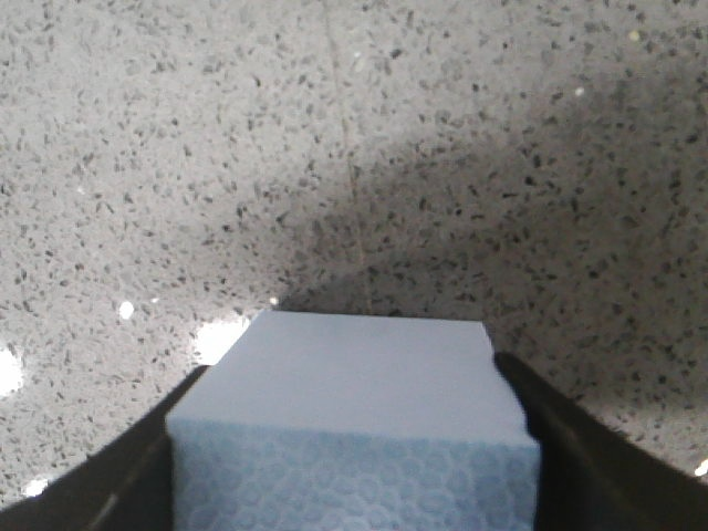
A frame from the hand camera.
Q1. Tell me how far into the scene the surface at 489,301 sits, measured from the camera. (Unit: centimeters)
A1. 14

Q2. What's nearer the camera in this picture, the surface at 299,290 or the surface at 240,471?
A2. surface at 240,471

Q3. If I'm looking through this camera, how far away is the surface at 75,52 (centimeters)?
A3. 15

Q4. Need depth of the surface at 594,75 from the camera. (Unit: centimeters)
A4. 13

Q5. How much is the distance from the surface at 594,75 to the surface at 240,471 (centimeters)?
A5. 11

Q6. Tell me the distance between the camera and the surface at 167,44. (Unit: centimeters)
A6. 14

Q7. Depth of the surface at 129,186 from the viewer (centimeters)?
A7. 15

